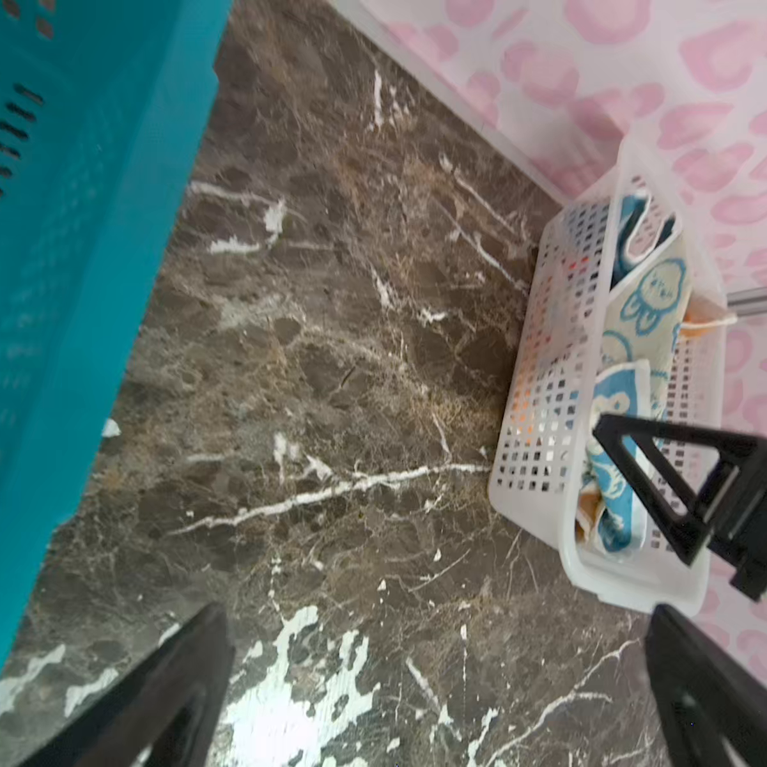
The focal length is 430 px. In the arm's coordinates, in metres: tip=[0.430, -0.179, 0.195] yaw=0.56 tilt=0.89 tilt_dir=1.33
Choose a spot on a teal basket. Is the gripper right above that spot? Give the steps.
Teal basket: pixel (22, 118)
Going straight down, the gripper lands at: (199, 514)
Gap right in the image ≈ -0.080 m
Gap up in the image ≈ 0.167 m
Image right, in the arm's axes = (cos(yaw), sin(yaw)) = (cos(0.56), sin(0.56)) = (0.847, 0.531)
Image up, in the arm's axes = (-sin(yaw), cos(yaw)) = (-0.531, 0.847)
Move = gap right × image right + gap up × image up = -0.080 × (0.847, 0.531) + 0.167 × (-0.531, 0.847) = (-0.156, 0.099) m
Target = tip + move = (0.430, -0.179) + (-0.156, 0.099) = (0.274, -0.080) m
Distance to move = √((-0.156)² + 0.099²) = 0.185 m
Lined up (within 0.02 m)? 0.185 ≥ 0.02, so no
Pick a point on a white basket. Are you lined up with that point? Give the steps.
White basket: pixel (542, 440)
Going straight down, the gripper lands at: (199, 514)
Gap right in the image ≈ 0.210 m
Gap up in the image ≈ 0.034 m
Image right, in the arm's axes = (cos(yaw), sin(yaw)) = (cos(0.56), sin(0.56)) = (0.847, 0.531)
Image up, in the arm's axes = (-sin(yaw), cos(yaw)) = (-0.531, 0.847)
Move = gap right × image right + gap up × image up = 0.210 × (0.847, 0.531) + 0.034 × (-0.531, 0.847) = (0.160, 0.140) m
Target = tip + move = (0.430, -0.179) + (0.160, 0.140) = (0.590, -0.039) m
Distance to move = √(0.160² + 0.140²) = 0.213 m
Lined up (within 0.02 m)? 0.213 ≥ 0.02, so no
